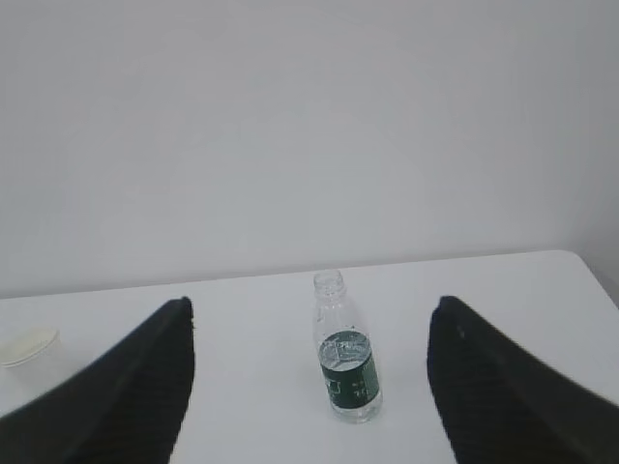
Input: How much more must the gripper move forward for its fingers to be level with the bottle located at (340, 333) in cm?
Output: 27.9 cm
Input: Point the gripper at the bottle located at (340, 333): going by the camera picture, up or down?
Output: down
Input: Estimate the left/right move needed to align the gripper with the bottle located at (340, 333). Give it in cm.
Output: right 3.8 cm
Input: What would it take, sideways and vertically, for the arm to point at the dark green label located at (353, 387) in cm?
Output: right 5.1 cm; down 28.9 cm
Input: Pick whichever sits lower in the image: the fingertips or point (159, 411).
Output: point (159, 411)
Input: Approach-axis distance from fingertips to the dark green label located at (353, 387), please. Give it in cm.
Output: 27.0 cm
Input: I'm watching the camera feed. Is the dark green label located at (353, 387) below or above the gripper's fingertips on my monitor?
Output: below
